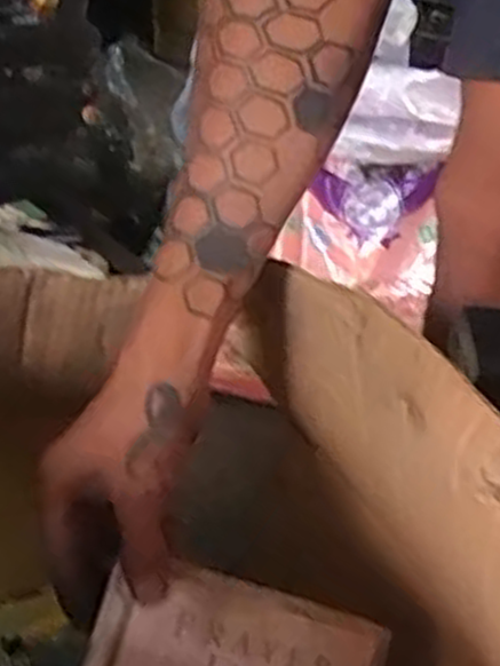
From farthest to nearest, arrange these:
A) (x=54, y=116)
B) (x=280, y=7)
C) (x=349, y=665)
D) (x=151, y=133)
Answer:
(x=151, y=133) → (x=54, y=116) → (x=349, y=665) → (x=280, y=7)

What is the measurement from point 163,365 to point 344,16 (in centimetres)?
17.8

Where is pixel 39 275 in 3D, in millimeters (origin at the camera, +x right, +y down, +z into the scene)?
(-118, -32, 504)

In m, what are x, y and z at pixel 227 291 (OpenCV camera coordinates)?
(-0.011, -0.020, 0.423)

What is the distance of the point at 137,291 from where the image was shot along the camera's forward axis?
52.2 cm

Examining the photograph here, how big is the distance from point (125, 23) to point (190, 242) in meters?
1.605

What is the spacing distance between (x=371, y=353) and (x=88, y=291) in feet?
0.582

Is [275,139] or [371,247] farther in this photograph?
[371,247]

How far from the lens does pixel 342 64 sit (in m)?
0.402

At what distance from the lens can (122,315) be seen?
536 mm

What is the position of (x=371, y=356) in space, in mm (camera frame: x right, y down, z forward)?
(60, 12, 435)

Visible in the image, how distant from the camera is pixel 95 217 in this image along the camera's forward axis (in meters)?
1.194

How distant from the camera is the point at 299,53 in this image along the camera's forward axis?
1.285ft

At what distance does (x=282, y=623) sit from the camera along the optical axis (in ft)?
1.435

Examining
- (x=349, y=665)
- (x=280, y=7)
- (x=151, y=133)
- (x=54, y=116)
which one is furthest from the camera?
(x=151, y=133)

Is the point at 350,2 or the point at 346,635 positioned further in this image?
the point at 346,635

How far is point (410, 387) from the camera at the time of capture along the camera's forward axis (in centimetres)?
40.3

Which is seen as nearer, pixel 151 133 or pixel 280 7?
pixel 280 7

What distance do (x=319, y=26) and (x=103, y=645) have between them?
30.5cm

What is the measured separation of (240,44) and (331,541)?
1.043 feet

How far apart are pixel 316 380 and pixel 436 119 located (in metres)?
0.462

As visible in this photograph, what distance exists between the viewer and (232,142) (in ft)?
1.323

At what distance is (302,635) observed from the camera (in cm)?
43.8
